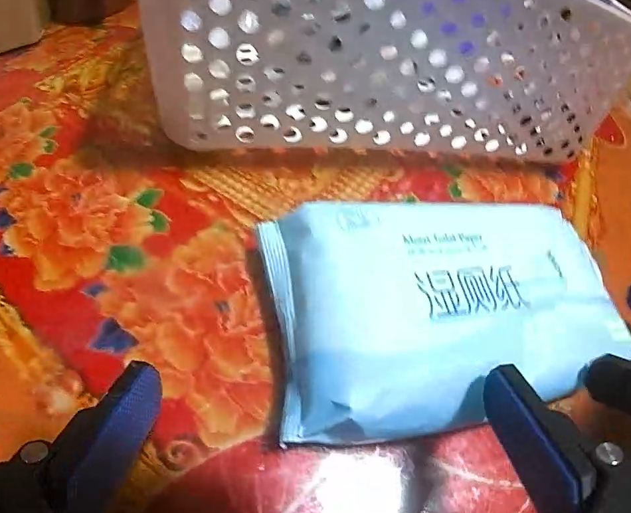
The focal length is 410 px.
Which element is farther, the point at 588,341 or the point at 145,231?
the point at 145,231

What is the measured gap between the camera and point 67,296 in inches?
5.81

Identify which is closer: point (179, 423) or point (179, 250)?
point (179, 423)

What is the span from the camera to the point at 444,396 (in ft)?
0.361

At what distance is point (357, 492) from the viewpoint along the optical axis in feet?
0.393

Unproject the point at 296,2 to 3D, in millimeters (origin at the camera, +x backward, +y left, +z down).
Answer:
(-132, 7, -95)

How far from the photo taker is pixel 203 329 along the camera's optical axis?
0.490ft

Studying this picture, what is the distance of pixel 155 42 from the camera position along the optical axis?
0.471ft

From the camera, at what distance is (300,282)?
13.6 centimetres

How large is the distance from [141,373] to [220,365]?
0.043 meters

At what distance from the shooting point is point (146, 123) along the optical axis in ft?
0.722

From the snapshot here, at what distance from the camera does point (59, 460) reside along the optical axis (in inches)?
2.55

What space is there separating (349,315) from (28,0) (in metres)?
0.387

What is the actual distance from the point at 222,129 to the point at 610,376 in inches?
7.64

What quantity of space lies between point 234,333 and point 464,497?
0.105 m

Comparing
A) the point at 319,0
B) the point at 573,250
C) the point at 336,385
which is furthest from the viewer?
the point at 573,250

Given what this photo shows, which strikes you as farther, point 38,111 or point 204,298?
point 38,111

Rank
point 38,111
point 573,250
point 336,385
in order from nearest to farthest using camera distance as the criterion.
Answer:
1. point 336,385
2. point 573,250
3. point 38,111

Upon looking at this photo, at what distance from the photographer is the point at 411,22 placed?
0.465 feet

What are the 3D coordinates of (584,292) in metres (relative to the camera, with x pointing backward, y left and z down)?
(-0.141, -0.110, 0.015)

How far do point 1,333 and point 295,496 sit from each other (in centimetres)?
13.3

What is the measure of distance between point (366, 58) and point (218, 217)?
96mm

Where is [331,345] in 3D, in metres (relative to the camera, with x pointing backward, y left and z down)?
(-0.118, -0.005, 0.026)
